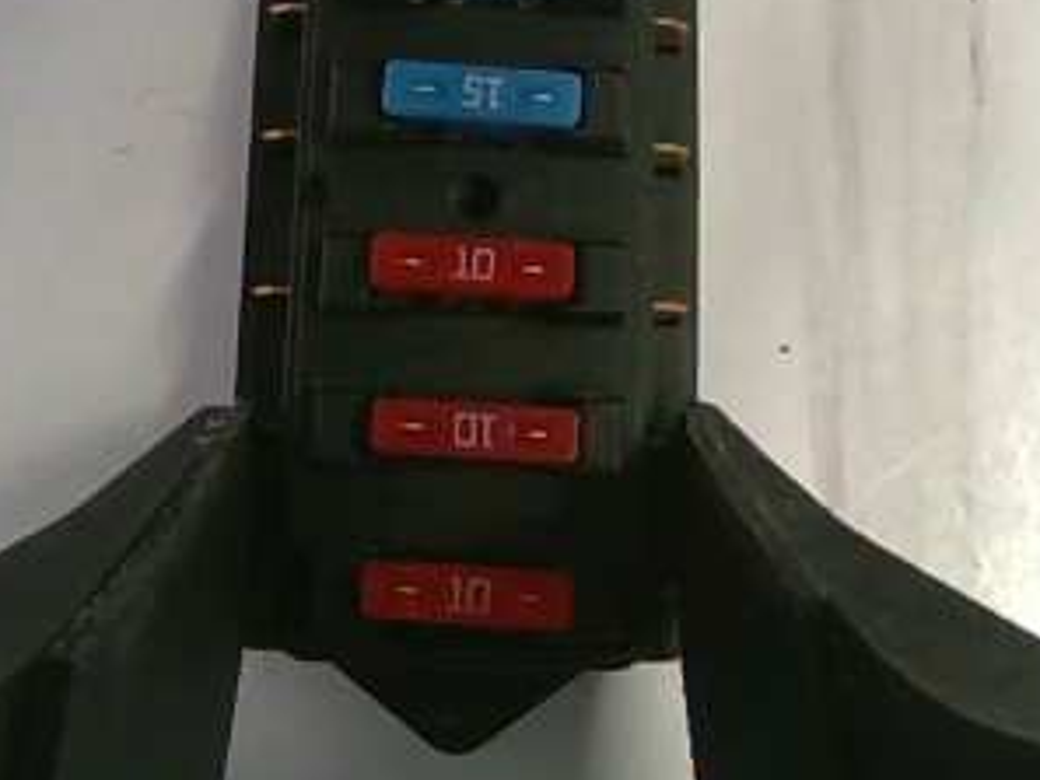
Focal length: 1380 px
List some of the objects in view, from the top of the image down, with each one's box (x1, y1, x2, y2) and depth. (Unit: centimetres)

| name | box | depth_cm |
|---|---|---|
| blue blade fuse | [382, 59, 585, 133] | 13.6 |
| red blade fuse | [371, 231, 578, 304] | 13.5 |
| red blade fuse | [371, 399, 581, 465] | 13.2 |
| red blade fuse | [361, 560, 574, 633] | 13.0 |

